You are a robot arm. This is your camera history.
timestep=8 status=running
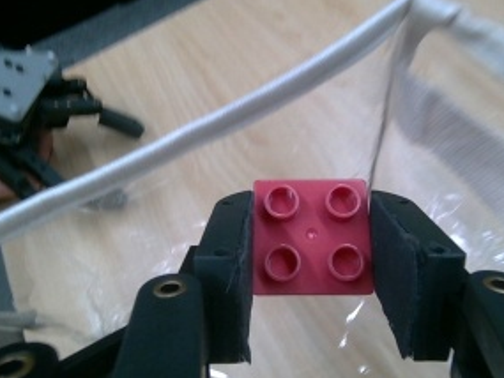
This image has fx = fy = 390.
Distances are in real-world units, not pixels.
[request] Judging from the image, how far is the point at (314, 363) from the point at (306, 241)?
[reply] About 19.7 centimetres.
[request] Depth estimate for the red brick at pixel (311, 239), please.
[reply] About 10.5 centimetres.
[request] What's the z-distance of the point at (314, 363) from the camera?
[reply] About 26.7 centimetres.
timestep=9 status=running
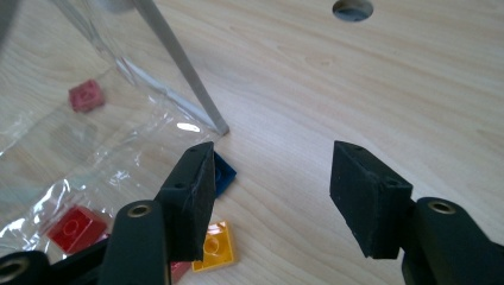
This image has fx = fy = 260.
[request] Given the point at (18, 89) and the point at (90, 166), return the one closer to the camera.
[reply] The point at (90, 166).
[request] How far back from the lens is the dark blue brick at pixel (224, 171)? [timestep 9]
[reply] About 23.3 centimetres.
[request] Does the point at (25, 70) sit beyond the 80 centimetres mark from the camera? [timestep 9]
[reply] No.
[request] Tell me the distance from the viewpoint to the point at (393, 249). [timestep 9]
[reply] About 7.6 centimetres.
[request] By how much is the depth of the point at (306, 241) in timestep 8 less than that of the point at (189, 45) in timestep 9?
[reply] 23.1 centimetres.
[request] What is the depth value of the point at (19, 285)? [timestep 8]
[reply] About 34.1 centimetres.
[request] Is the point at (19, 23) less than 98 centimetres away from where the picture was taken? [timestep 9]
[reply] Yes.
